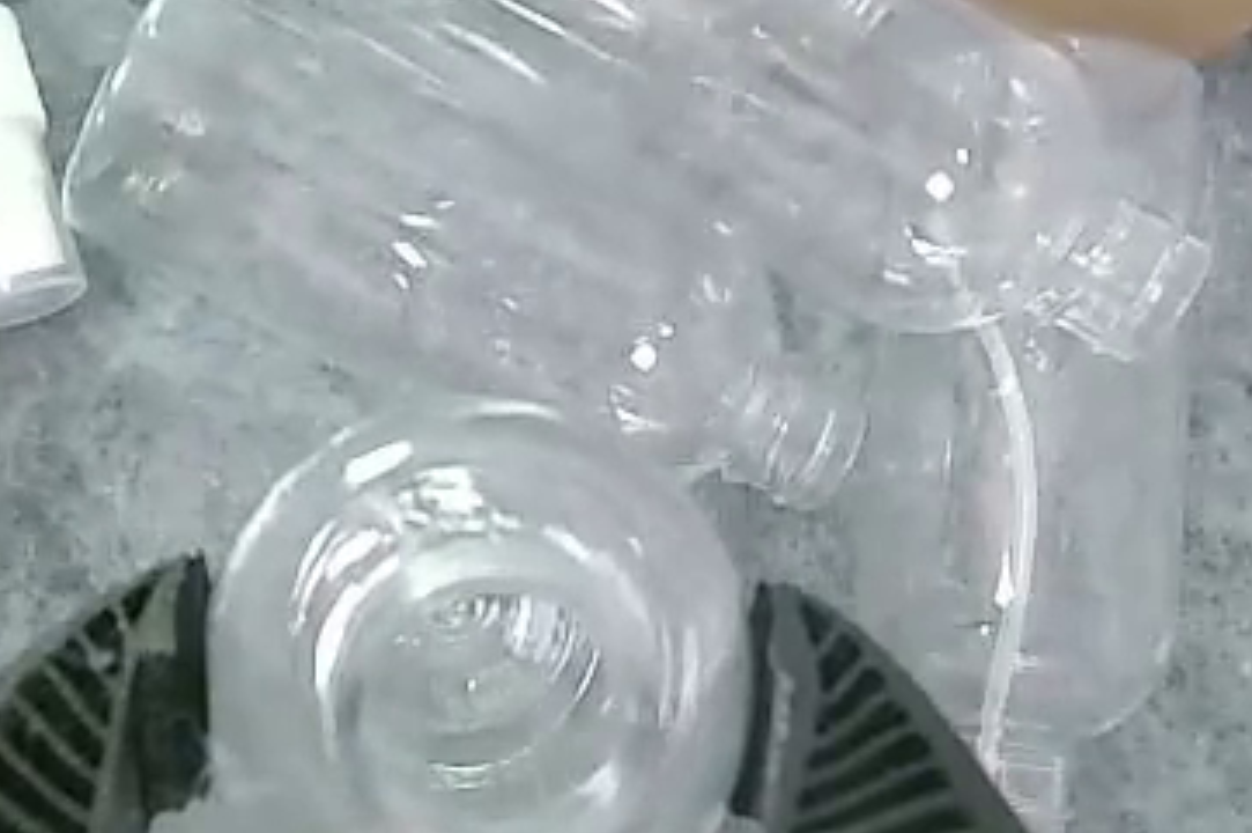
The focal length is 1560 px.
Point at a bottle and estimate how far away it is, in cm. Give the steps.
Pixel: (317, 171)
Edges: (100, 96), (783, 359)
Apparent size = √((783 − 100)² + (359 − 96)²) = 732 px
Physical size ≈ 11.2 cm
Depth = focal length × physical size ÷ apparent size = 1560 × 11.2 ÷ 732 = 23.9 cm
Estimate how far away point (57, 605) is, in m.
0.221
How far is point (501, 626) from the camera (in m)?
0.132
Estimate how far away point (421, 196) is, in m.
0.240
